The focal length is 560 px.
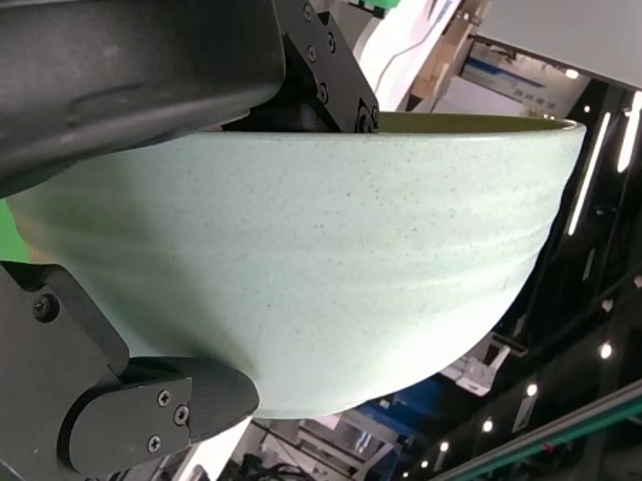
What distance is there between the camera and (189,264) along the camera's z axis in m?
0.11

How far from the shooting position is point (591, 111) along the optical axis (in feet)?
20.93

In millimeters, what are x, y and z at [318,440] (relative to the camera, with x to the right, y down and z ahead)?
(-30, 2329, 6451)

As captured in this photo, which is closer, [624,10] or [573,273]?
[624,10]

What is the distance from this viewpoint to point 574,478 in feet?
16.92

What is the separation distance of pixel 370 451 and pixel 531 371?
2222mm

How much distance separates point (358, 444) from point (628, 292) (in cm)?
338.7

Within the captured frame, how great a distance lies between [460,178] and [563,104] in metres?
6.45

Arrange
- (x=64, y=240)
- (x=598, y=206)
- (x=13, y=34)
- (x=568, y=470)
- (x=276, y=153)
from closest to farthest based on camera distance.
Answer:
(x=13, y=34) < (x=276, y=153) < (x=64, y=240) < (x=568, y=470) < (x=598, y=206)

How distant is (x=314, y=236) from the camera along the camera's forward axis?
103mm

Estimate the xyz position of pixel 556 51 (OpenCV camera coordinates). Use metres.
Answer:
(0.462, -0.372, 1.106)

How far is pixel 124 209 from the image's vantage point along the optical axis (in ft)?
0.34

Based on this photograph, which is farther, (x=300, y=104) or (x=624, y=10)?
(x=624, y=10)

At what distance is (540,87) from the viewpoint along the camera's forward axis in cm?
586.0

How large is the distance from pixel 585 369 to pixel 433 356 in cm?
647.6

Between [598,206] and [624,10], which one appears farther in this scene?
[598,206]

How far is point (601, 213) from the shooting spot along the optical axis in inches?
244.54

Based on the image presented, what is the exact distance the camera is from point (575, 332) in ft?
19.66

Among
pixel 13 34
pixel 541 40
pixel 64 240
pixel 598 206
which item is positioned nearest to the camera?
pixel 13 34

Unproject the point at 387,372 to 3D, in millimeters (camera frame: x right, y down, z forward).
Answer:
(15, 31, 132)

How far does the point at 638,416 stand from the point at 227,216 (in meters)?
5.50

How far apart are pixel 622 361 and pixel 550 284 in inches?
55.63

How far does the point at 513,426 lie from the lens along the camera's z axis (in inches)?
262.02
